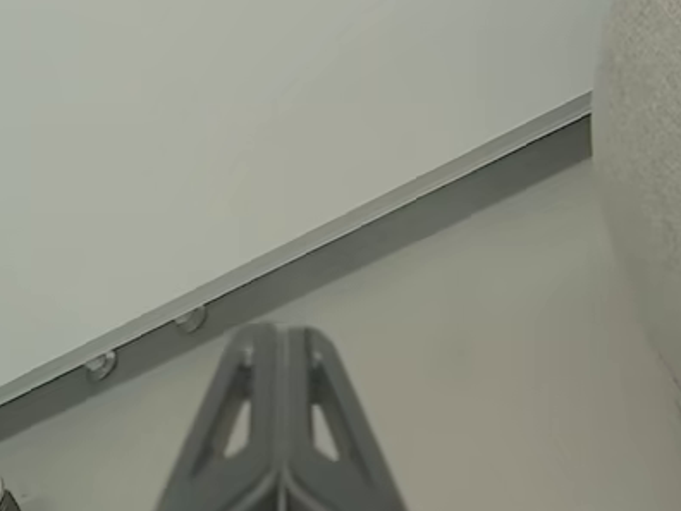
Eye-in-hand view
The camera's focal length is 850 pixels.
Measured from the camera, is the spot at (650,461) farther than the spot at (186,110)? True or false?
false
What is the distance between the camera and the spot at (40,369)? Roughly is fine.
about 791 mm
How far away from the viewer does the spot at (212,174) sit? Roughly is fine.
about 694 mm
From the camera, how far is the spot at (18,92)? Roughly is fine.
about 617 mm
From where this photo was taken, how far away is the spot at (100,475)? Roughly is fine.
about 766 mm
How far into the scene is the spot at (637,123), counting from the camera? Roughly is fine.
about 346 mm
